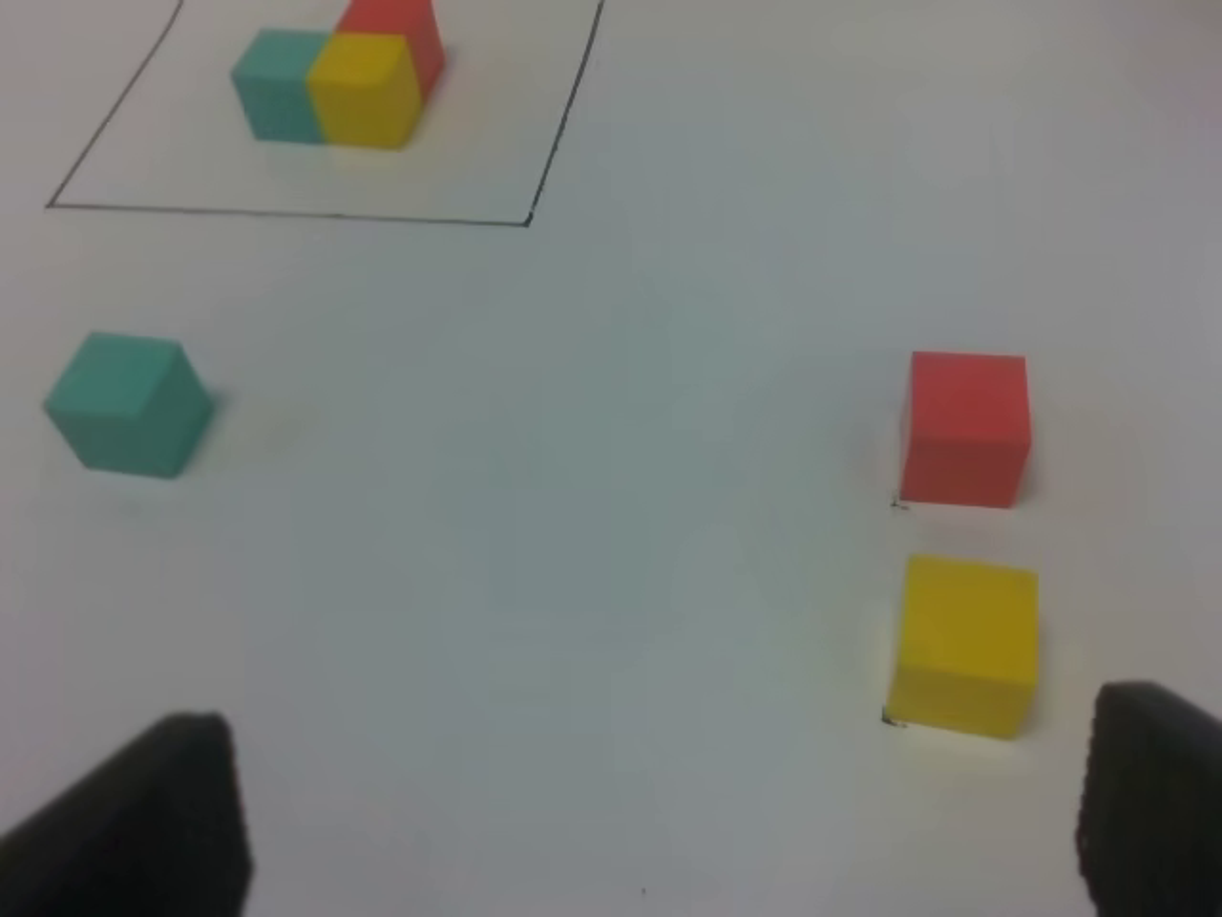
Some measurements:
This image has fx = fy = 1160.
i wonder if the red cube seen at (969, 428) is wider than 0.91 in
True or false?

true

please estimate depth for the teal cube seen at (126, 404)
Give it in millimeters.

445 mm

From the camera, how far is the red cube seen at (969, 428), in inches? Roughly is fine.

16 in

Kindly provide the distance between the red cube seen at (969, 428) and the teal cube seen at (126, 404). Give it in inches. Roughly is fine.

12 in

